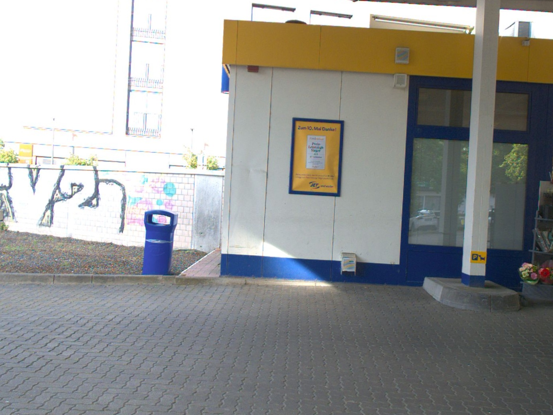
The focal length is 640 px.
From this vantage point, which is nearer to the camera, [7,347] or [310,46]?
[7,347]

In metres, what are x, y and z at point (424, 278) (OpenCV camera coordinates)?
(2.14, 0.98, 9.26)

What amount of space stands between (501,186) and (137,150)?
107 ft

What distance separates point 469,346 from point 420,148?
12.2ft

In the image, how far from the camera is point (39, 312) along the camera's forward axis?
7.39 metres

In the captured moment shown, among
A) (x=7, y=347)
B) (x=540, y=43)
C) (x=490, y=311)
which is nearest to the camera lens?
(x=7, y=347)

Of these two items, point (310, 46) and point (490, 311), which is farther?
point (310, 46)

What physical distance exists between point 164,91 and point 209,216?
26.9m

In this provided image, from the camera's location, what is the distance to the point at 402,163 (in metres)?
9.24

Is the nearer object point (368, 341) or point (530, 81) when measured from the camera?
point (368, 341)

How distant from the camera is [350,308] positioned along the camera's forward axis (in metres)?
7.80

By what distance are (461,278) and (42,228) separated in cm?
1232

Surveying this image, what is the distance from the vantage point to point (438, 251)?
9.25 meters

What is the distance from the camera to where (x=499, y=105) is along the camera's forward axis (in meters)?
9.22

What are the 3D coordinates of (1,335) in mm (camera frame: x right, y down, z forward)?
(-2700, 1199, 6380)

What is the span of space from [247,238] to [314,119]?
1.90m

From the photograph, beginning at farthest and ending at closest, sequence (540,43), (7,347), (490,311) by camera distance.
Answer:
(540,43) > (490,311) > (7,347)

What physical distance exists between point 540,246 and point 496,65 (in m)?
2.31

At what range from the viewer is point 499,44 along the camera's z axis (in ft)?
27.1

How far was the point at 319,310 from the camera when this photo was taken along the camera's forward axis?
762 cm

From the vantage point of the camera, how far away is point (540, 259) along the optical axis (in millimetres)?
8396

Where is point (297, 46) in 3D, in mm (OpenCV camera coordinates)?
(300, -2196, 9156)

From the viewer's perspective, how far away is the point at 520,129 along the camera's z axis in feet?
30.4
